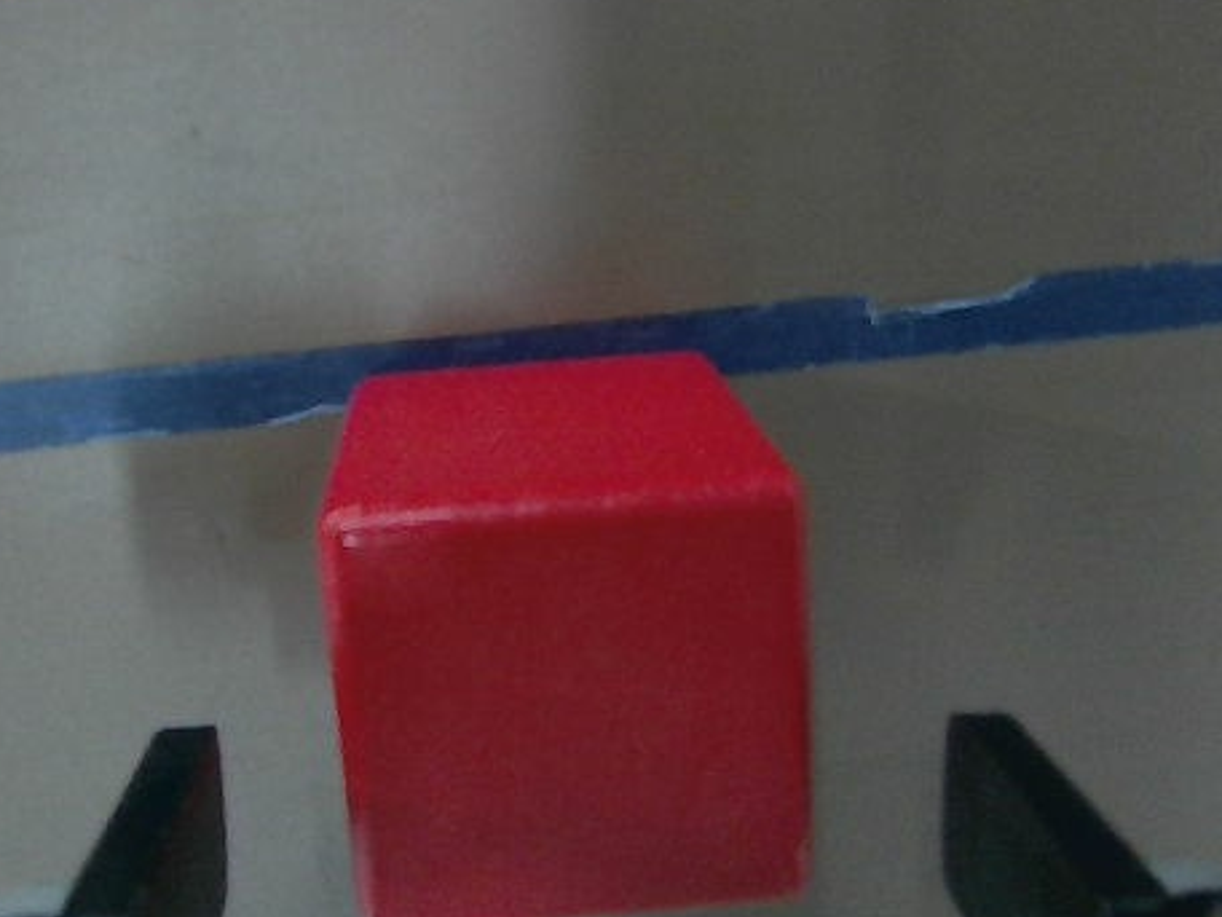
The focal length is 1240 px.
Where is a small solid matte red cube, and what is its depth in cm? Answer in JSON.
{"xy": [569, 636], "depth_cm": 12.5}
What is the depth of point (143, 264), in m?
0.167
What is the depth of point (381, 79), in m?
0.162
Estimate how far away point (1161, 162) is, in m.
0.167
